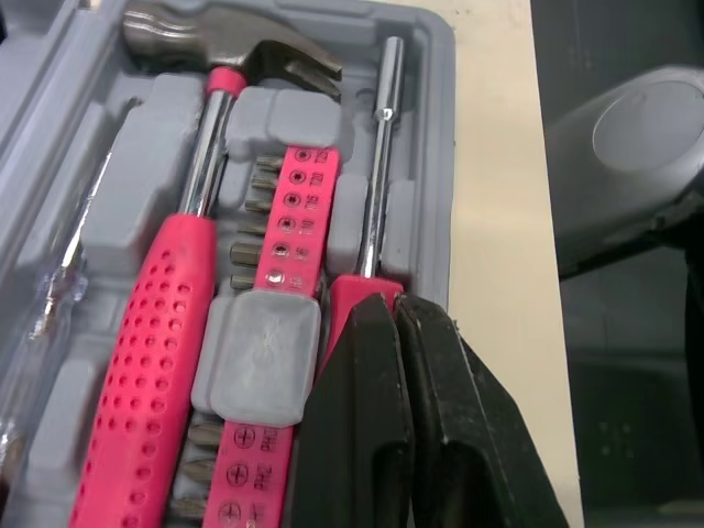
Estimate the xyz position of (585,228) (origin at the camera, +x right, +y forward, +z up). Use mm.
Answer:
(147, 271, 24)

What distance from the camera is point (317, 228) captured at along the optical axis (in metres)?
0.120

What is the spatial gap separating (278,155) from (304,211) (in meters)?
0.023

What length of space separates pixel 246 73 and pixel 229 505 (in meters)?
0.126

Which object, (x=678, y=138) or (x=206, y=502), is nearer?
(x=206, y=502)

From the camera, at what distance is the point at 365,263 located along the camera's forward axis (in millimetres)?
117

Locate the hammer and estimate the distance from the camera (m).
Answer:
(166, 331), 0.104 m

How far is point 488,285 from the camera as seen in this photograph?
0.441 ft

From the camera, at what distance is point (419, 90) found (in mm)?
144

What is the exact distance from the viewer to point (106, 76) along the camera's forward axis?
0.136 m

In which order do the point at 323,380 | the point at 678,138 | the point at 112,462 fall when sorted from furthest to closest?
1. the point at 678,138
2. the point at 112,462
3. the point at 323,380

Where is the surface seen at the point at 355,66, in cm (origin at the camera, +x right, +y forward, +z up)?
(0.1, 15.3, 7.1)

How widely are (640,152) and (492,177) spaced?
14.7 cm

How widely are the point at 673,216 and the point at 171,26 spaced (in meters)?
0.266

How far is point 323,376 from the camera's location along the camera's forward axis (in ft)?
0.232

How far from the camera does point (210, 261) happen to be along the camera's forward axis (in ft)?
0.377

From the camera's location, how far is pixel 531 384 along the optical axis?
0.124 metres

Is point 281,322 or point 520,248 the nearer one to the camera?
point 281,322

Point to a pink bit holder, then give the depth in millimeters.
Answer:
(287, 220), 119 millimeters

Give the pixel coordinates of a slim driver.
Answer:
(380, 165)
